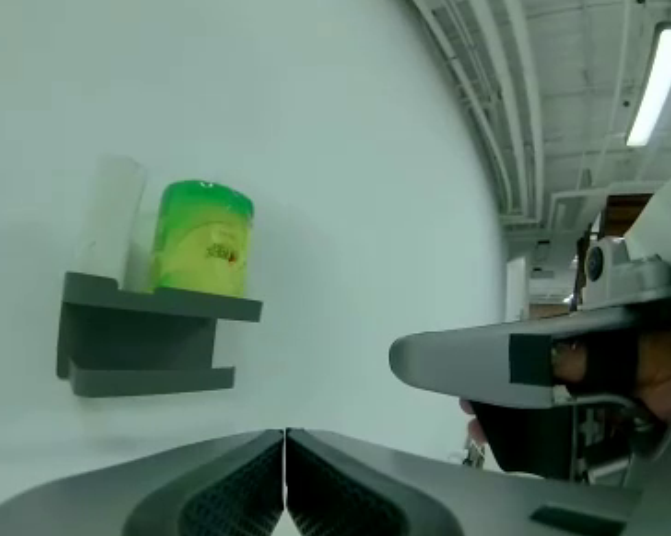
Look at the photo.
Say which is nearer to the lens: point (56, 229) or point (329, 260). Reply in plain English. It looks like point (56, 229) is nearer.
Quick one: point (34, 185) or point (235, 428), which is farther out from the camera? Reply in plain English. The more distant is point (235, 428).
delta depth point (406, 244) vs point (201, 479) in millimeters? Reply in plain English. by 703mm
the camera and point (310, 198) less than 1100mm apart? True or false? true
